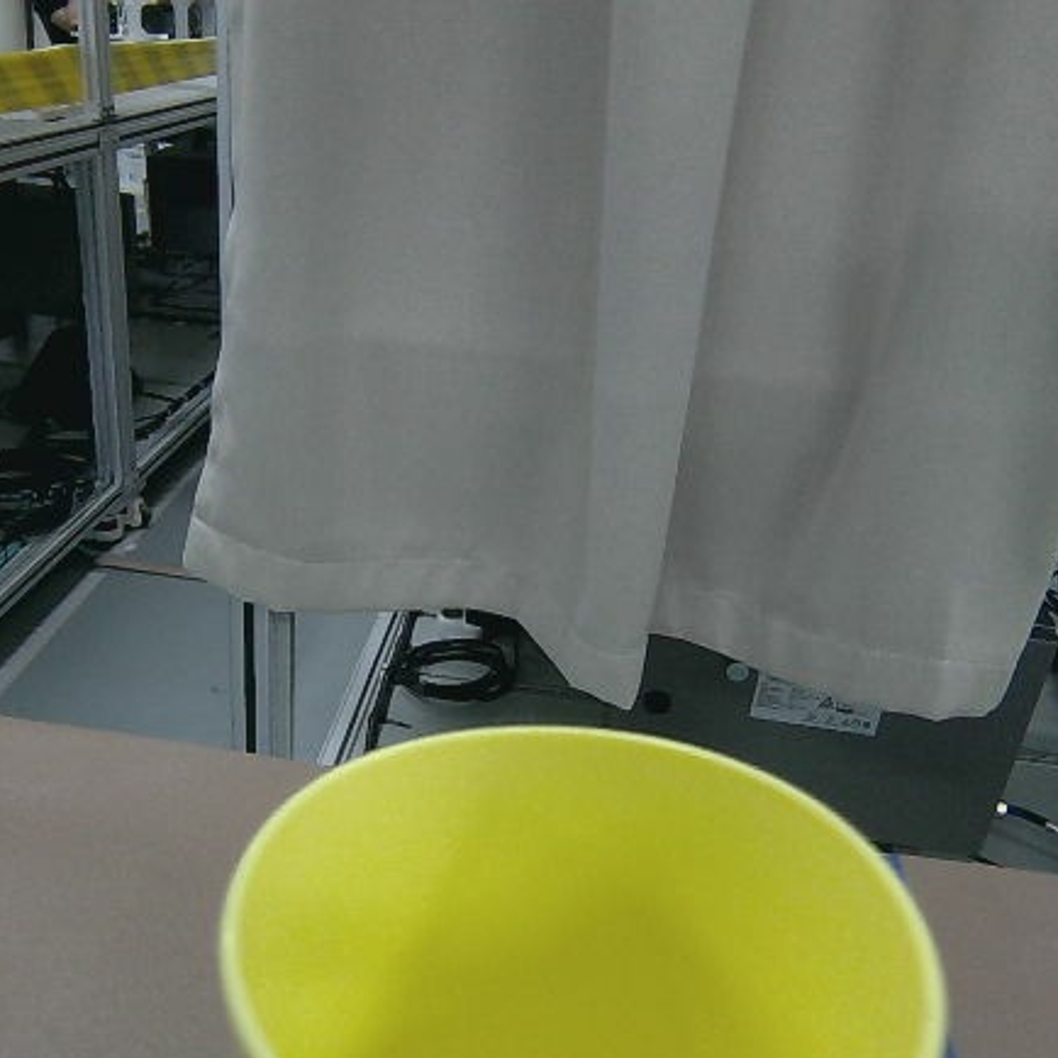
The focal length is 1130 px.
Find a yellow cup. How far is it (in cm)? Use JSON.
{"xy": [734, 993], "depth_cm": 14.4}
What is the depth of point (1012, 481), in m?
0.83
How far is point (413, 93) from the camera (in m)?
0.82
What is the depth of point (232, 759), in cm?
36.3
